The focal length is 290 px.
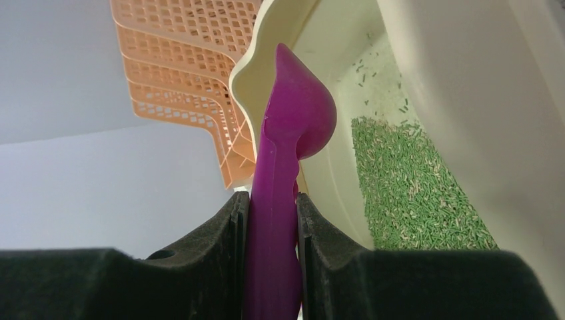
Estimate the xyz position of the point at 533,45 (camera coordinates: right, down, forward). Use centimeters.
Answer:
(11.9, -5.5, 13.6)

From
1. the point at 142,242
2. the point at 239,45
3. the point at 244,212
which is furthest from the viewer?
the point at 142,242

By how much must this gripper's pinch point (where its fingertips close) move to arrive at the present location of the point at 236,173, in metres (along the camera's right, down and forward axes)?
(-0.110, 0.010, 0.558)

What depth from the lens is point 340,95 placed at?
0.41 metres

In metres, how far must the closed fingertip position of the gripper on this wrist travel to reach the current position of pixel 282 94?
0.07

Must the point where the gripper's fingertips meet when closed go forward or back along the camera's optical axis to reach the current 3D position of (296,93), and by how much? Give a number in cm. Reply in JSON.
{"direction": "forward", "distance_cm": 3.1}

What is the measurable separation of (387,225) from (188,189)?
0.84m

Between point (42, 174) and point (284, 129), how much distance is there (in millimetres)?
1061

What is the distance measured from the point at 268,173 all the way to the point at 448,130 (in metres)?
0.08

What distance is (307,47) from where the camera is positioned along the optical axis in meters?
0.35

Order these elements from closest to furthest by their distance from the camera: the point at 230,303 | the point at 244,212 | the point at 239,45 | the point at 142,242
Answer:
1. the point at 230,303
2. the point at 244,212
3. the point at 239,45
4. the point at 142,242

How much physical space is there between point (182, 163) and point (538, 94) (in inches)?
41.66

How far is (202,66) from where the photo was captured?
0.59m

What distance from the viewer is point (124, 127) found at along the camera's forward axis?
102.8 centimetres

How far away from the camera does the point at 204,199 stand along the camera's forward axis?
1.06 meters

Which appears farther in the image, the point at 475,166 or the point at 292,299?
the point at 475,166

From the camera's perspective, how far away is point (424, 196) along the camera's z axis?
0.30m

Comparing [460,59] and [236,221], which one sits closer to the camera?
[236,221]

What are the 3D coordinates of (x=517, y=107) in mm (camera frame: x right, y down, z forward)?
(106, -25, 129)

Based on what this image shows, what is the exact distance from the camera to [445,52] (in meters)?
0.13

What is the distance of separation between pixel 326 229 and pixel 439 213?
24.0cm

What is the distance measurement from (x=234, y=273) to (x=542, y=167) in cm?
13.8

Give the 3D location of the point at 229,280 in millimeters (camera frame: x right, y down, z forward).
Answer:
(-17, 36, 88)

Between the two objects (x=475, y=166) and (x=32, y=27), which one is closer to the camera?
(x=475, y=166)

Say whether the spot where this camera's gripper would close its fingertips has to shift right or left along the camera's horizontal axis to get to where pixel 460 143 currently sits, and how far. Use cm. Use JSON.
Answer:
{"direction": "right", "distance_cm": 8.1}

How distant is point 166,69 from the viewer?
63.8 cm

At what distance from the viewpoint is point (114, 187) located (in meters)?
0.96
